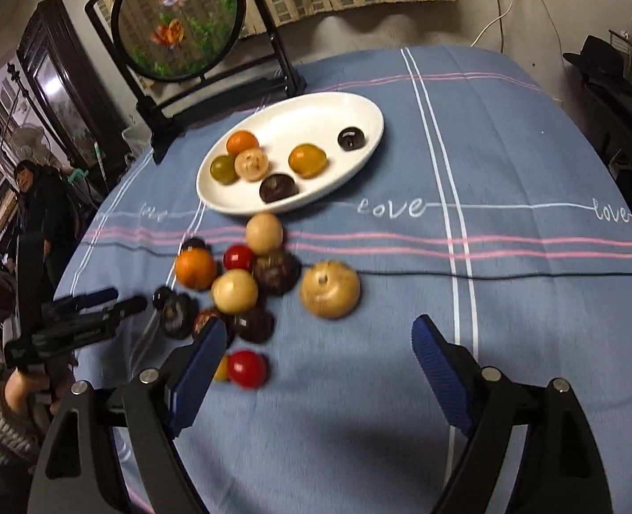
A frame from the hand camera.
Q: Tell me the distance from the viewpoint to the point at (x=183, y=155). Use mm. Reply in plain English.
A: The depth of the point at (x=183, y=155) is 471 millimetres.
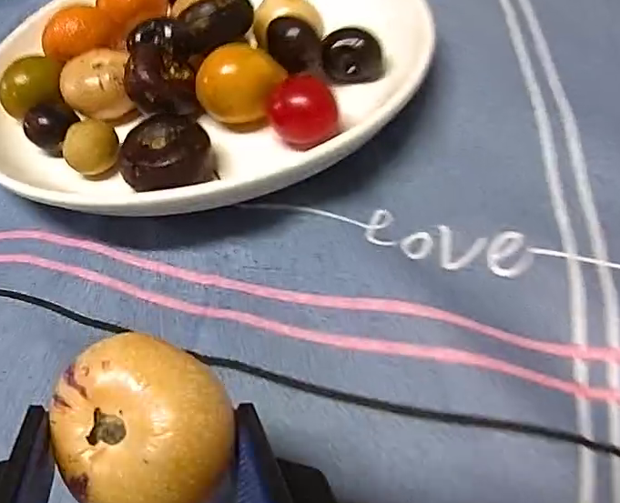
Q: Tell me the distance from the viewpoint to the point at (x=114, y=30). Use mm. Reply in plain English.
A: The depth of the point at (x=114, y=30) is 291 millimetres.
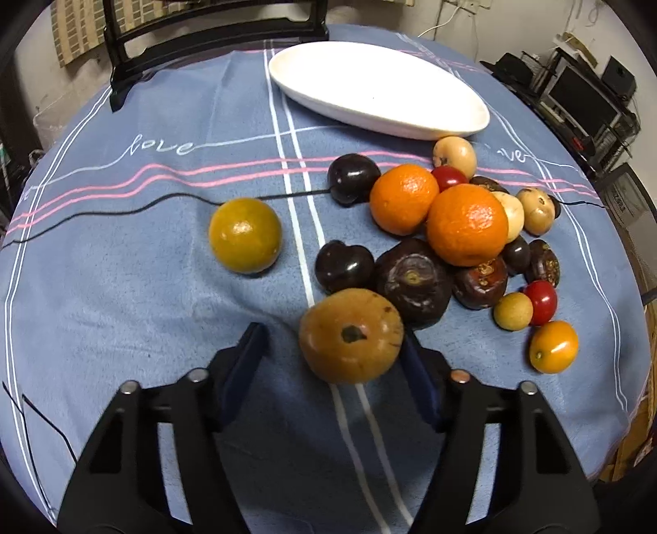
Q: Tell me the distance from the viewpoint to the point at (x=262, y=205). Use mm. Reply in plain English.
A: The depth of the point at (x=262, y=205) is 125 millimetres.
